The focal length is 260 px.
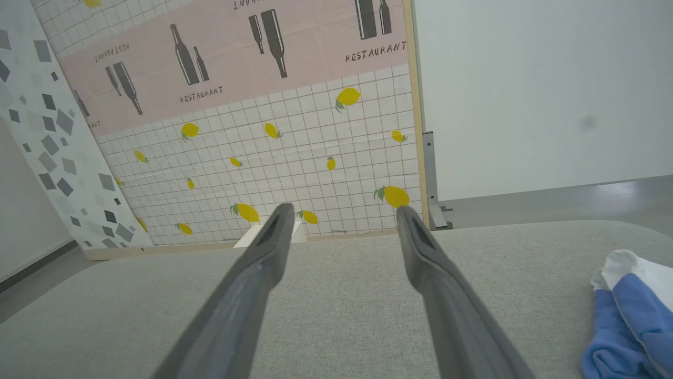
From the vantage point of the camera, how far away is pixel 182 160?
100.7 cm

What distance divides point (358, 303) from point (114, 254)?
1616mm

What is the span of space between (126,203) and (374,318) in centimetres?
134.7

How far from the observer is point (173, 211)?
44.33 inches

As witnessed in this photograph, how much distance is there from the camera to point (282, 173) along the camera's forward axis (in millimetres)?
946

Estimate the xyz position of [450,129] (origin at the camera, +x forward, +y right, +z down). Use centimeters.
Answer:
(94.7, 42.0, -21.7)

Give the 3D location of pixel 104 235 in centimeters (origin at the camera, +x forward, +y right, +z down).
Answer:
(129.2, -118.9, 23.9)

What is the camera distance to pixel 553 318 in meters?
0.226

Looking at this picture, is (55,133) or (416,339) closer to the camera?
(416,339)

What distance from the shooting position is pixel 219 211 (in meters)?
1.078

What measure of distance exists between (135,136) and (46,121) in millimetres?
475

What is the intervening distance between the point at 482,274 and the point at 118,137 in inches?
51.59

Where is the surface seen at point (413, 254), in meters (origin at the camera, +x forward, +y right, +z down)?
(0.085, 0.025, 0.022)

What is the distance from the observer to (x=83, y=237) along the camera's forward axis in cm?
133.7

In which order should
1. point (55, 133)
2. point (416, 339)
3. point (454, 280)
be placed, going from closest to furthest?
point (454, 280), point (416, 339), point (55, 133)

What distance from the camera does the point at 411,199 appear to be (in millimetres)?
883

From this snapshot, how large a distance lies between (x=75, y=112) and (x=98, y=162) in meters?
0.218

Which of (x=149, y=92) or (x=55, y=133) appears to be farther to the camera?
(x=55, y=133)

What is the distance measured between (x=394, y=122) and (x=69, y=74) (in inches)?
48.62

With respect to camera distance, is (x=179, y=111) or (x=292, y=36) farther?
(x=179, y=111)

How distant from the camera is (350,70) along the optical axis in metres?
0.764

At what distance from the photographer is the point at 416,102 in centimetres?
76.4

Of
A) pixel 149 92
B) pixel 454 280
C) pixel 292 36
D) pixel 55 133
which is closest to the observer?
pixel 454 280
